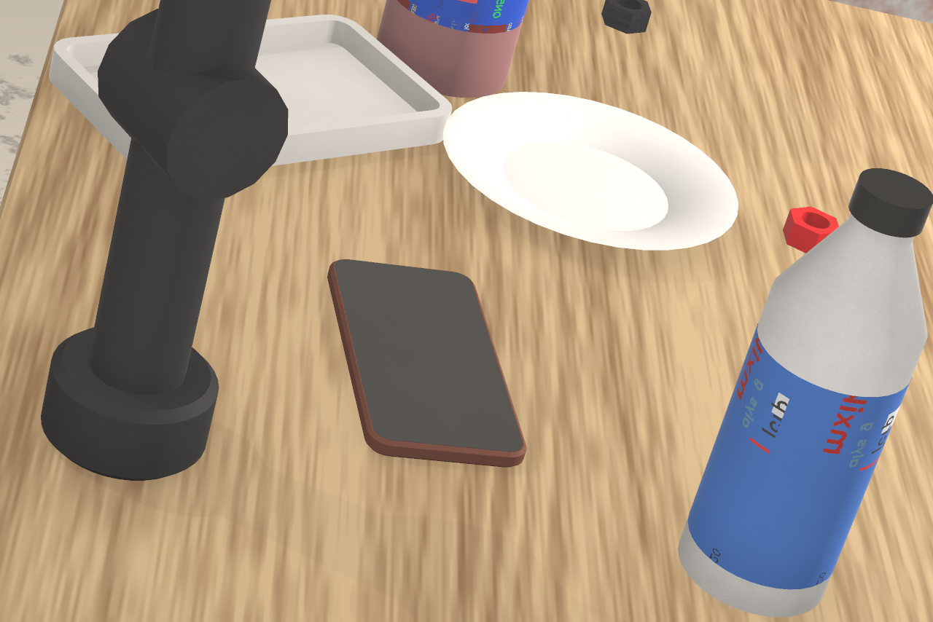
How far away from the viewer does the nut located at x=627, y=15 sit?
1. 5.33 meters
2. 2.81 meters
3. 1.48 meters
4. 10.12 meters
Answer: 3.
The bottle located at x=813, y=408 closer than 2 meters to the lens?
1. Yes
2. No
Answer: 1.
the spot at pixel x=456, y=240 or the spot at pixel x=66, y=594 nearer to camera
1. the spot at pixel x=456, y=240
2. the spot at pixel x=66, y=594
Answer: 2.
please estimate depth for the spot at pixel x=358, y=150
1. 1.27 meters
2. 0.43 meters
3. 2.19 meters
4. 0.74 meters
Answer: 1.
